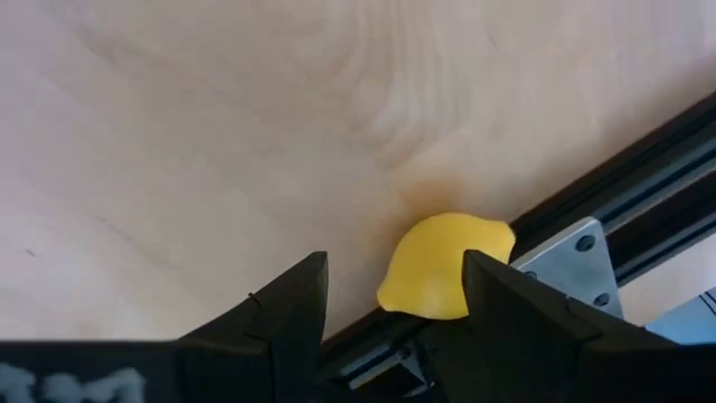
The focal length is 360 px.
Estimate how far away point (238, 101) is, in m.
0.122
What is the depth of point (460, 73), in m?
0.136
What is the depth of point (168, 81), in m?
0.113
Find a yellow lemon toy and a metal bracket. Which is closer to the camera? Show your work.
Yellow lemon toy: at (421, 287), depth: about 14.7 cm
Metal bracket: at (567, 262), depth: about 17.0 cm
Comparison: 14.7 < 17.0
Closer to the camera: yellow lemon toy
